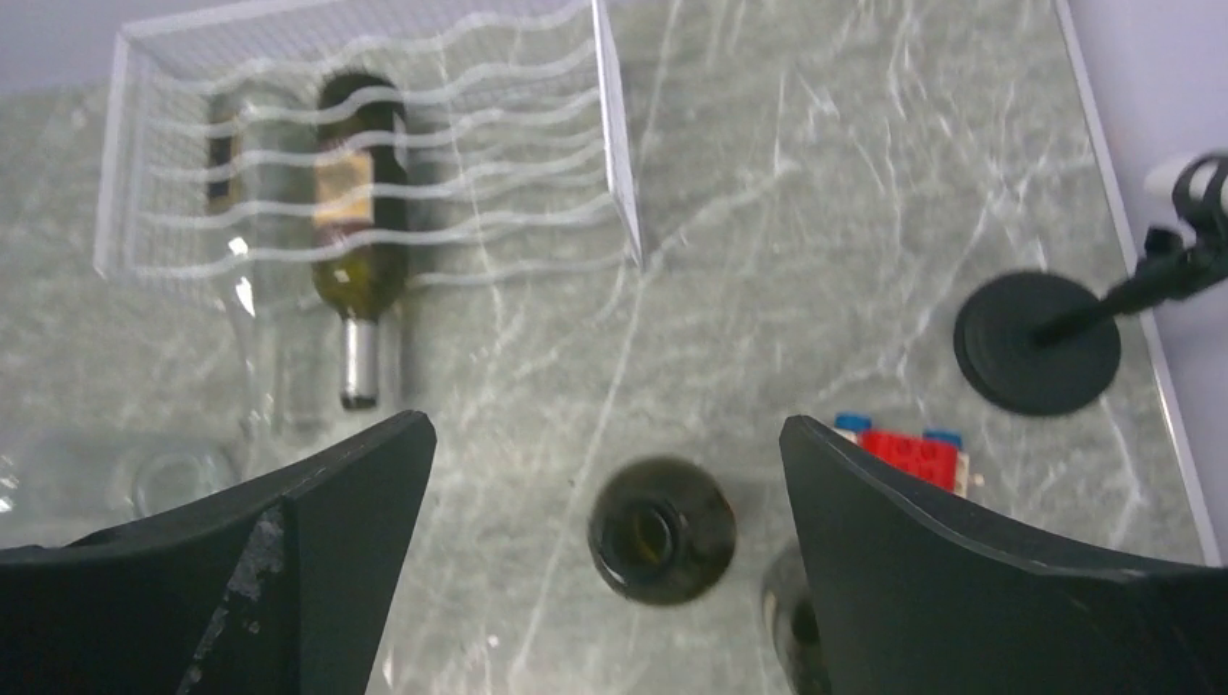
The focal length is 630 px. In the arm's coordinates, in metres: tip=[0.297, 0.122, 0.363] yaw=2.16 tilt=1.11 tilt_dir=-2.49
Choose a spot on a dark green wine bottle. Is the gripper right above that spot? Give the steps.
Dark green wine bottle: at (662, 529)
Where the gripper would land: (662, 461)
Gap right in the image ≈ 0.009 m
Gap up in the image ≈ -0.029 m
Image right, in the arm's axes = (cos(yaw), sin(yaw)) = (cos(2.16), sin(2.16)) = (-0.556, 0.831)
Image up, in the arm's axes = (-sin(yaw), cos(yaw)) = (-0.831, -0.556)
Move = gap right * image right + gap up * image up = 0.009 * (-0.556, 0.831) + (-0.029) * (-0.831, -0.556) = (0.019, 0.024) m
Goal = tip + move = (0.297, 0.122) + (0.019, 0.024) = (0.316, 0.146) m
Length of the move = sqrt(0.019^2 + 0.024^2) = 0.031 m
Lined up (within 0.02 m)? 0.031 >= 0.02, so no
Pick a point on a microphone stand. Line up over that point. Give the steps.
Microphone stand: at (1037, 339)
Where the gripper would land: (662, 461)
Gap right in the image ≈ 0.269 m
Gap up in the image ≈ 0.095 m
Image right, in the arm's axes = (cos(yaw), sin(yaw)) = (cos(2.16), sin(2.16)) = (-0.556, 0.831)
Image up, in the arm's axes = (-sin(yaw), cos(yaw)) = (-0.831, -0.556)
Move = gap right * image right + gap up * image up = 0.269 * (-0.556, 0.831) + 0.095 * (-0.831, -0.556) = (-0.229, 0.171) m
Goal = tip + move = (0.297, 0.122) + (-0.229, 0.171) = (0.068, 0.293) m
Length of the move = sqrt((-0.229)^2 + 0.171^2) = 0.286 m
Lined up before the move (within 0.02 m)? 0.286 >= 0.02, so no
